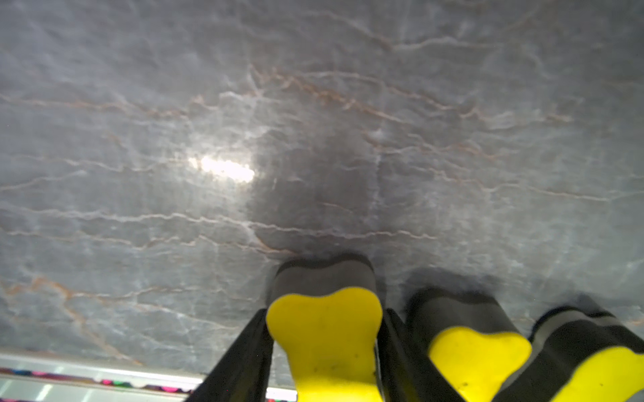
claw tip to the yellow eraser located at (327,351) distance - 0.017 m
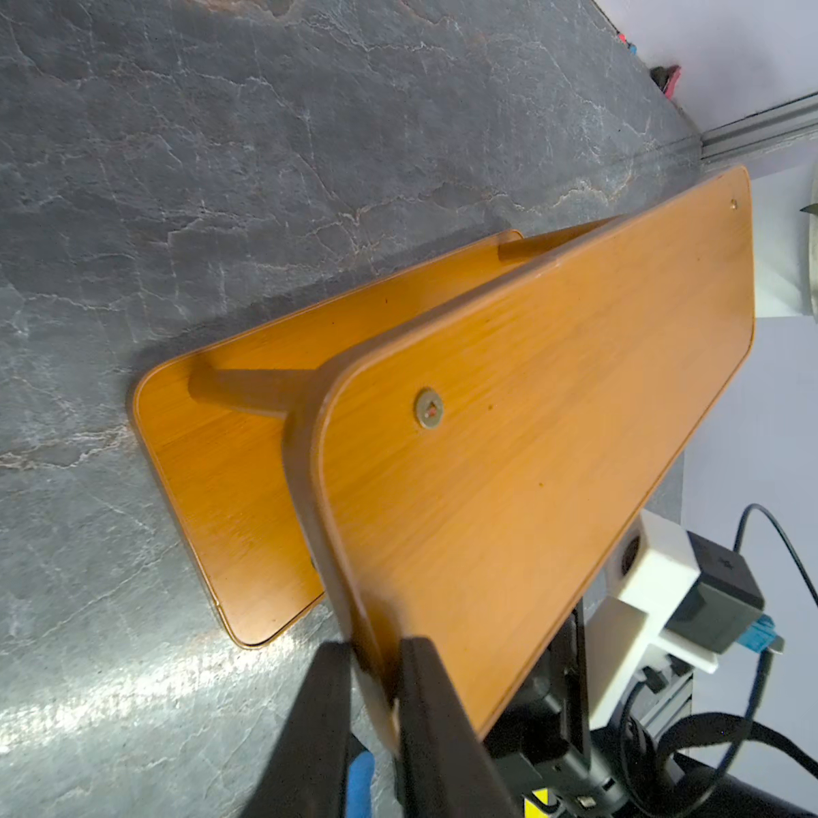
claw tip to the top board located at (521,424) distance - 0.065 m
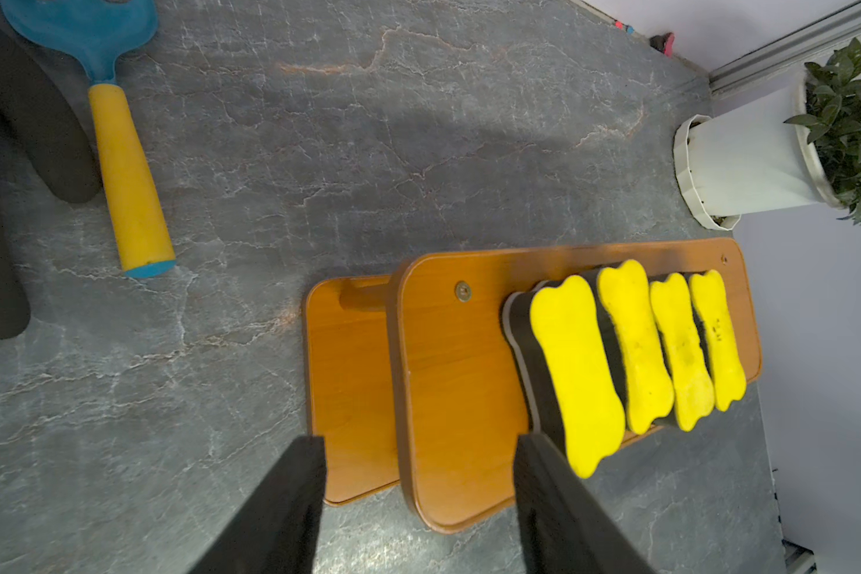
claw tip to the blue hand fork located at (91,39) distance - 0.270 m
